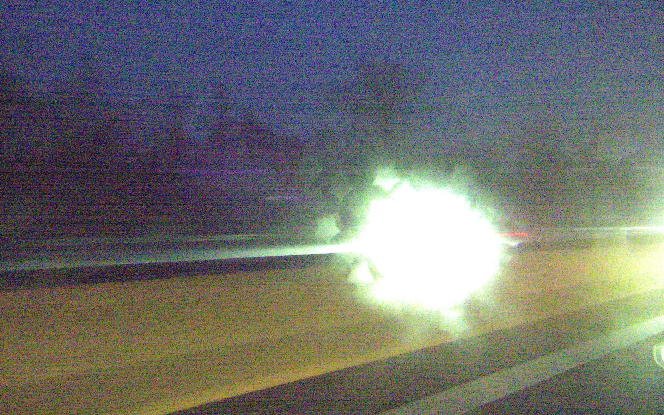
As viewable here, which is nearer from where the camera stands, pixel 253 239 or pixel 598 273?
pixel 598 273

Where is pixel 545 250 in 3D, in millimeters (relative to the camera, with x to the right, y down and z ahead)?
(3432, 662, 5566)

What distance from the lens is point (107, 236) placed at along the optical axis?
59.3 feet

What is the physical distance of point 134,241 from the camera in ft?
61.6

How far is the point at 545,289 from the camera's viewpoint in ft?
17.4

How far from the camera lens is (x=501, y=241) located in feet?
21.6

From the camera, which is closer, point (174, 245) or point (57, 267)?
point (57, 267)

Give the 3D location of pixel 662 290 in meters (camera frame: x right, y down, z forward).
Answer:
(6.34, 1.53, 6.62)

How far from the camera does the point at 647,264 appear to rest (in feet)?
24.4

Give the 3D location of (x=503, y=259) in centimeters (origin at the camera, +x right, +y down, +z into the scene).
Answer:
(245, 72, 496)

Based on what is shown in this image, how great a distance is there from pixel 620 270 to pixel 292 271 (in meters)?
6.97

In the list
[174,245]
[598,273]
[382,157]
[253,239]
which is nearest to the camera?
[598,273]

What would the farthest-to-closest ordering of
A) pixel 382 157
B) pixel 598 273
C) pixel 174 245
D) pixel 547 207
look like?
pixel 547 207, pixel 382 157, pixel 174 245, pixel 598 273

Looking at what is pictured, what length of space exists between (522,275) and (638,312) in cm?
174

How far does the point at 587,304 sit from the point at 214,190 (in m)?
52.3

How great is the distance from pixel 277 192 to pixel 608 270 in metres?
55.9

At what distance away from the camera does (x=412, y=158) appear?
43.3 meters

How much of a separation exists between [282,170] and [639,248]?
181 feet

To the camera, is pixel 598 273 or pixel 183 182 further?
pixel 183 182

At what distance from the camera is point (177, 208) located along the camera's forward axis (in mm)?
57041

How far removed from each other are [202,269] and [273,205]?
5785cm

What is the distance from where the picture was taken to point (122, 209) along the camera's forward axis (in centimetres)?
4633

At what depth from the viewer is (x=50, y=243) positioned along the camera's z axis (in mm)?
16940
